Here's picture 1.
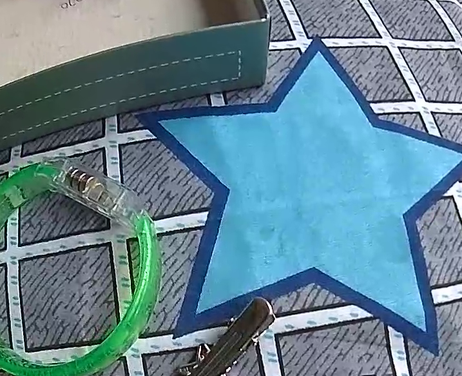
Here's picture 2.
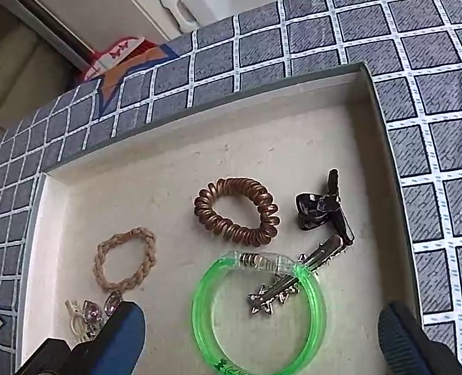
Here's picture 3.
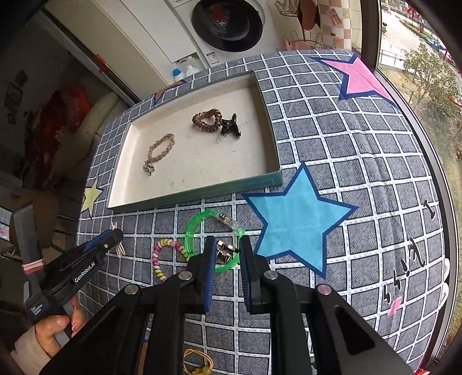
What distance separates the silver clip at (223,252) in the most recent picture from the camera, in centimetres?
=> roughly 20.1 cm
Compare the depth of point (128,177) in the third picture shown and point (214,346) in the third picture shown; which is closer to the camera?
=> point (214,346) in the third picture shown
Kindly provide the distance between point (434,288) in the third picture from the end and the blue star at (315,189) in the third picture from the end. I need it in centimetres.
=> roughly 5.0 cm
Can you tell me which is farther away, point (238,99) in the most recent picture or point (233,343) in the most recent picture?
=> point (238,99) in the most recent picture
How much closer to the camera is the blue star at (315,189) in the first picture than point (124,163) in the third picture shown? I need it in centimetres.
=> 19.0 cm
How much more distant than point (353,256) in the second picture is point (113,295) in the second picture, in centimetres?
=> roughly 6.2 cm
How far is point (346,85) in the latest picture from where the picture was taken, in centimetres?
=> roughly 21.1 cm
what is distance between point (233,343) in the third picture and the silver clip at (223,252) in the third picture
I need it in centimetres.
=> roughly 11.9 cm
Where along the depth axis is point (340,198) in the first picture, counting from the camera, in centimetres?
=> roughly 12.4 cm
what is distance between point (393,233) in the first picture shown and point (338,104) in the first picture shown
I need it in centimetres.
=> roughly 5.1 cm
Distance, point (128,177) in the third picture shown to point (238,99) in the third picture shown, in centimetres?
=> roughly 25.6 cm
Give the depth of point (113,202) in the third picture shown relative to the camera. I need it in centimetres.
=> roughly 27.9 cm
